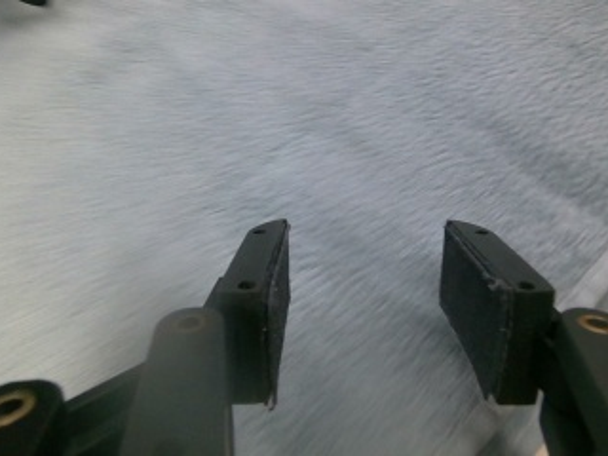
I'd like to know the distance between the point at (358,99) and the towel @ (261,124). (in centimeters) 4.8cm
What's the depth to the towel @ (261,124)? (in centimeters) 20.0cm
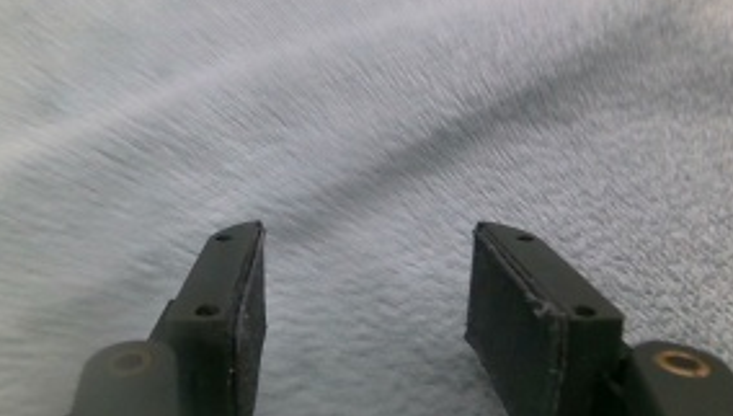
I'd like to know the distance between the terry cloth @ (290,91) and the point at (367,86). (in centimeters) 2.4cm
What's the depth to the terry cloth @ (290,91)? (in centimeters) 17.7cm
